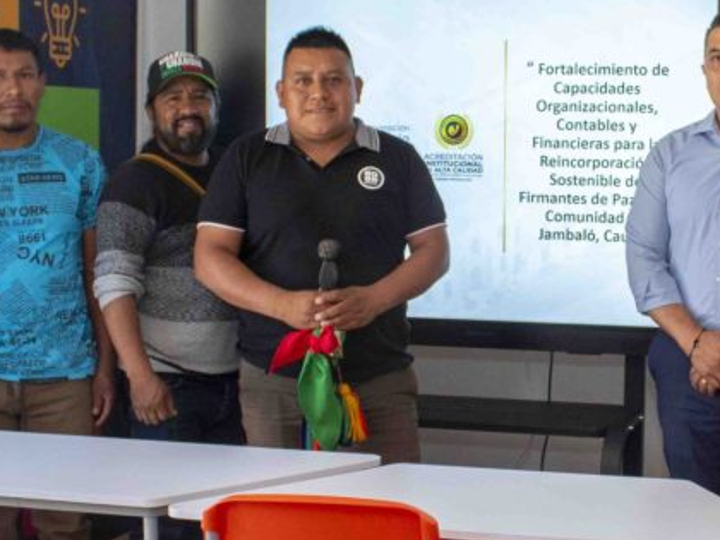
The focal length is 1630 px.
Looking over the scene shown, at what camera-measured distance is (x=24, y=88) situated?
4246 millimetres

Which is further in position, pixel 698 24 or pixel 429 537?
pixel 698 24

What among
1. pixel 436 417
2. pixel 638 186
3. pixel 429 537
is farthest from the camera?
pixel 436 417

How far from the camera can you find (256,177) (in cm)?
393

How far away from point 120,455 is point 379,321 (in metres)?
0.71

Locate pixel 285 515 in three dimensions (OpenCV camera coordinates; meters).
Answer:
(-0.12, 0.39, 2.62)

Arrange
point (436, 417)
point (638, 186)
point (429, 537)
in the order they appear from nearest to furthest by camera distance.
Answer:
point (429, 537) < point (638, 186) < point (436, 417)

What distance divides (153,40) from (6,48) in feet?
4.48

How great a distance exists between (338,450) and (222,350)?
512 mm

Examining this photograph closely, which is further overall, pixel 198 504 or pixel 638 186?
pixel 638 186

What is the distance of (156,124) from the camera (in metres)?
4.39

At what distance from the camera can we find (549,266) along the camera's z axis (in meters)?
4.77

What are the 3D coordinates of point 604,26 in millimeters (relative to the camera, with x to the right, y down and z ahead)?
(702, -703, 4659)

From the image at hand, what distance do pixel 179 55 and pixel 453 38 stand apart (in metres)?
0.88

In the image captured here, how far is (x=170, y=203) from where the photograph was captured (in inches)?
166

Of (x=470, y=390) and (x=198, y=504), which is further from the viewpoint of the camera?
(x=470, y=390)

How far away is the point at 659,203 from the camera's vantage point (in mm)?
3901

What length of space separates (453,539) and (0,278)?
178 centimetres

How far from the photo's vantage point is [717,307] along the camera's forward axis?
3778 millimetres

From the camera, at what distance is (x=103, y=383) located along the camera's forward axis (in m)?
4.33

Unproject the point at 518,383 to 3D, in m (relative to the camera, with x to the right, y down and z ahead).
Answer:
(0.51, 0.36, 5.19)

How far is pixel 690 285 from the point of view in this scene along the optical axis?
3828mm

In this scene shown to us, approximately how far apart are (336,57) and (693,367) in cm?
112
